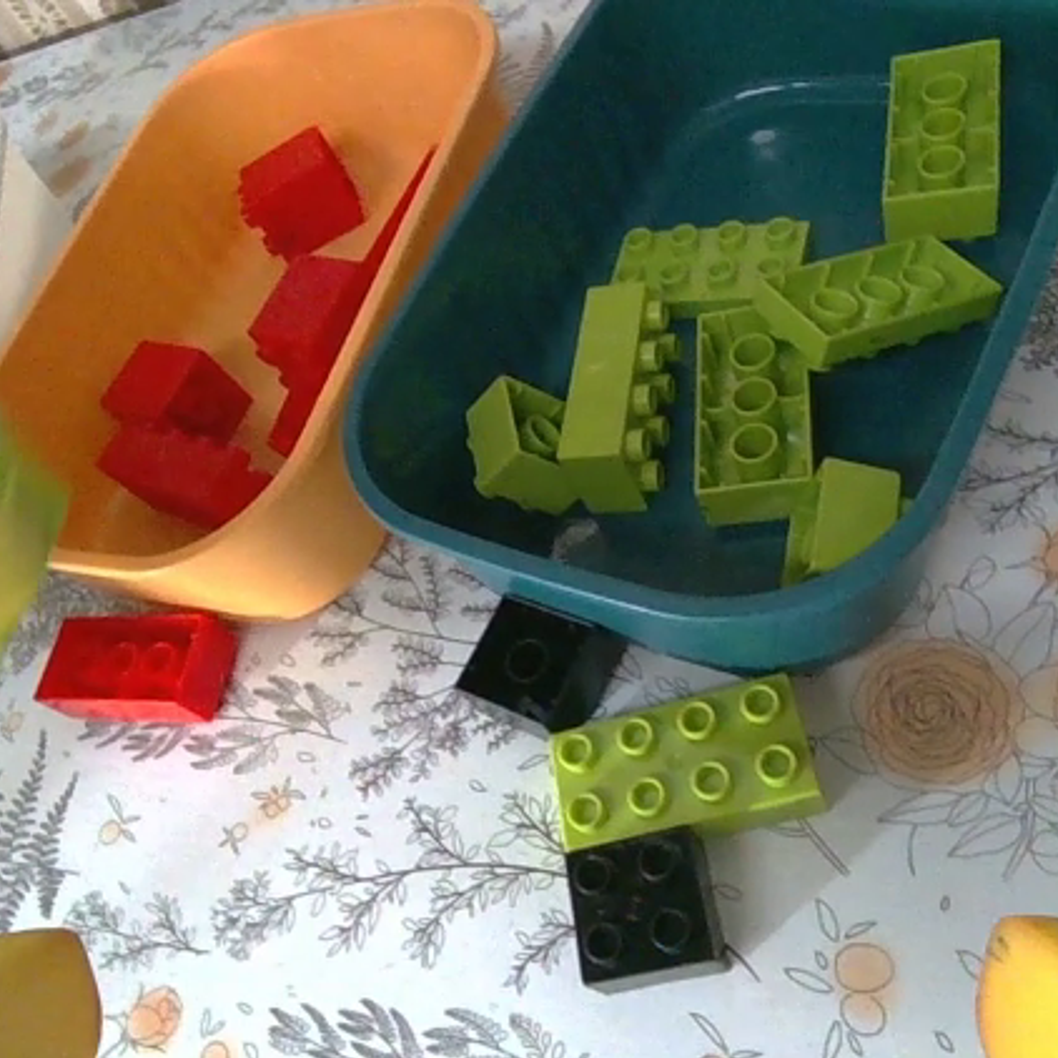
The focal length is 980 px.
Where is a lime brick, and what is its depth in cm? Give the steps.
Pixel: (685, 753)
Opposite edges: (555, 788), (807, 742)
Apparent size = sqrt((807 - 555)**2 + (788 - 742)**2) = 256 px
True size ~ 6.4 cm
Depth = focal length * true size / apparent size = 980 * 6.4 / 256 = 24.5 cm
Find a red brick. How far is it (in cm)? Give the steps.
Pixel: (141, 663)
Opposite edges: (137, 615), (137, 720)
Apparent size = 720 - 615 = 105 px
True size ~ 3.6 cm
Depth = focal length * true size / apparent size = 980 * 3.6 / 105 = 33.6 cm
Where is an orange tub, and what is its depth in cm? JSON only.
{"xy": [184, 302], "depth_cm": 41.4}
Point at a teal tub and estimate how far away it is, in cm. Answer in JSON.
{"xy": [545, 226], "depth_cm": 31.9}
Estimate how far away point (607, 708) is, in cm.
27.7
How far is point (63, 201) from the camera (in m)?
0.529
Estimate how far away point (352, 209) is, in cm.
40.9
